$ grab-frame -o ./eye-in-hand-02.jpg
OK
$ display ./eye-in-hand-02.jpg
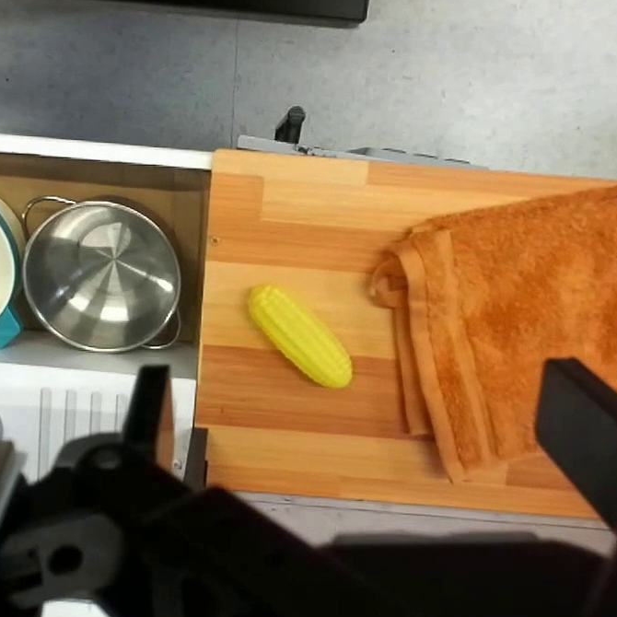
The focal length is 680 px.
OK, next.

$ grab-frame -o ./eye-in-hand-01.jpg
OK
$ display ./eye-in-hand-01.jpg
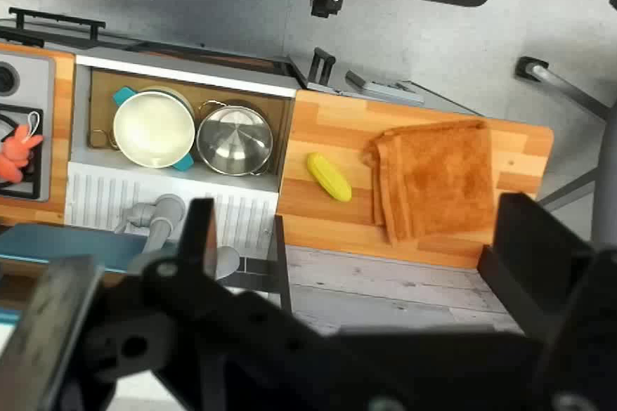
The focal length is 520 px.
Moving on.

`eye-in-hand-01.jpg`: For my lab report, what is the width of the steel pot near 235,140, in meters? 0.124 meters.
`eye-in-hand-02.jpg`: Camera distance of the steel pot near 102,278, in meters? 0.537 meters.
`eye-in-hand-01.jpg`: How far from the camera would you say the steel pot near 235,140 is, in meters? 0.834 meters.
